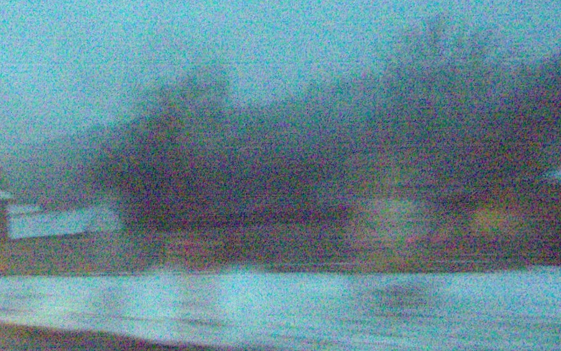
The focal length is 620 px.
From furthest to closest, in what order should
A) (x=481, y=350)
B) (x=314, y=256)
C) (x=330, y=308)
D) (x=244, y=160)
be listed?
(x=244, y=160) > (x=314, y=256) > (x=330, y=308) > (x=481, y=350)

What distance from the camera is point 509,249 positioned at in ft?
51.4

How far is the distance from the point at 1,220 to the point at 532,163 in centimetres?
2792

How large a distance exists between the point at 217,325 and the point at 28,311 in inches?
159

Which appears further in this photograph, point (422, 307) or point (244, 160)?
point (244, 160)

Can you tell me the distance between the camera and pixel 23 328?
8.45 meters

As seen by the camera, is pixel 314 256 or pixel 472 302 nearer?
pixel 472 302

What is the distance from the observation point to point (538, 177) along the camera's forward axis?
33406 millimetres

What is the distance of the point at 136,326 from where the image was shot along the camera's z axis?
26.4ft

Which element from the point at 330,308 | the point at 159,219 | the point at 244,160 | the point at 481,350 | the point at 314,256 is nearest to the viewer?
the point at 481,350

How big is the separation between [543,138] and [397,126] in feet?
87.2

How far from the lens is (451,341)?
22.7 ft

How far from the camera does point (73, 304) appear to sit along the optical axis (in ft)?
34.6

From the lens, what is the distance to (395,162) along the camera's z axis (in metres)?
8.35

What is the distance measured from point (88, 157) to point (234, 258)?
15905 mm

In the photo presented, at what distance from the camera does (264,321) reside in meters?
8.06

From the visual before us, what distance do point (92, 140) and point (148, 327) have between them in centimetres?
2234

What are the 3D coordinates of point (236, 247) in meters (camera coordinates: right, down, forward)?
(-1.28, 2.04, 18.34)

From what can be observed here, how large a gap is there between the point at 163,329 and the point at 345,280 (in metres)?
7.01

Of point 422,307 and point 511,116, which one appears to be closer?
point 422,307

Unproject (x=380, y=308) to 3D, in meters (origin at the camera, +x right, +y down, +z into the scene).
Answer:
(1.36, 1.80, 9.00)

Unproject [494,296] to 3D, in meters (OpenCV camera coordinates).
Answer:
(3.22, 1.85, 10.37)

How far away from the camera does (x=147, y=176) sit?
97.4ft
